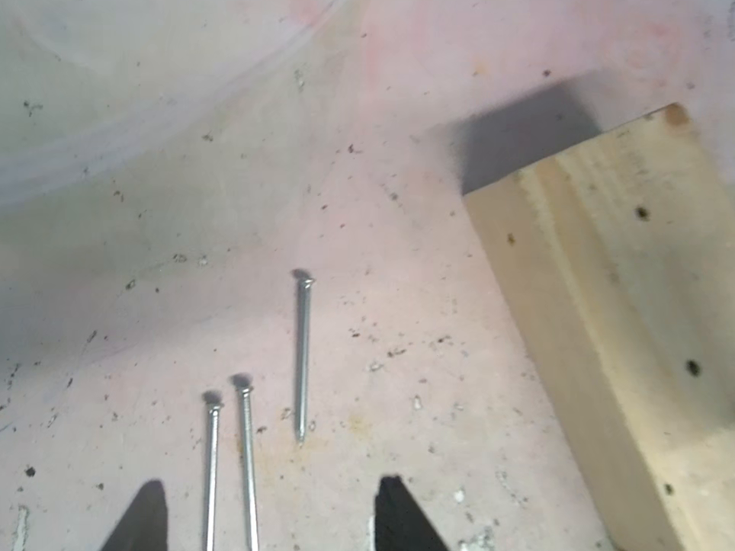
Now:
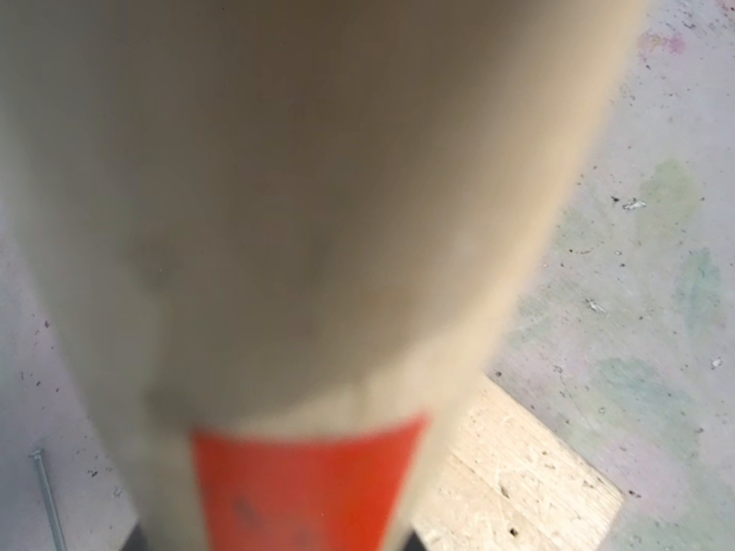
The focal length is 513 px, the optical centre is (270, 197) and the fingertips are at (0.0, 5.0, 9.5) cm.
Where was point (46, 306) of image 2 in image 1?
[358, 130]
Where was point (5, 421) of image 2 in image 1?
[277, 226]
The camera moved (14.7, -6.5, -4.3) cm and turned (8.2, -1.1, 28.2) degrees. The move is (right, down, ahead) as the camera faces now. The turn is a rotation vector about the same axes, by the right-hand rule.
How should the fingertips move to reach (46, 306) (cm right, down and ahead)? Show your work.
Match in image 1: (358, 130)
Lens distortion: small
Corrected for the turn = (358, 130) rotated by (-8.2, 1.1, -28.2) degrees = (342, 165)
Disparity in x = 342 − 46 = 296 px
Pixels from centre = 342 − 270 = 72 px
Depth = (focal length × move right − pixels from centre × move ahead) ÷ disparity = (513 × 14.7 − 72 × (-4.3)) ÷ 296 = (7541.1 − (-309.6)) ÷ 296 = 7850.7 ÷ 296 = 26.5 cm
Right of the camera ≈ -11.5 cm
Down from the camera ≈ 5.3 cm
Offset = (right, down, depth) − fingertips = (-11.5, 5.3, 26.5) − (0.0, 5.0, 9.5) = (-11.5, 0.3, 17.0) cm
Is that point where the fingertips would close? no
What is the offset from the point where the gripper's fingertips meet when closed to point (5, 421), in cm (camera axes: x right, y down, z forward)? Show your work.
Match in image 1: (277, 226)
Lens distortion: small
Corrected for the turn = (277, 226) rotated by (-8.2, 1.1, -28.2) degrees = (318, 288)
Disparity in x = 318 − 5 = 313 px
Pixels from centre = 318 − 270 = 48 px
Depth = (focal length × move right − pixels from centre × move ahead) ÷ disparity = (513 × 14.7 − 48 × (-4.3)) ÷ 313 = (7541.1 − (-206.4)) ÷ 313 = 7747.5 ÷ 313 = 24.8 cm
Right of the camera ≈ -12.8 cm
Down from the camera ≈ 10.1 cm
Offset = (right, down, depth) − fingertips = (-12.8, 10.1, 24.8) − (0.0, 5.0, 9.5) = (-12.8, 5.1, 15.3) cm
Is that point where the fingertips would close? no
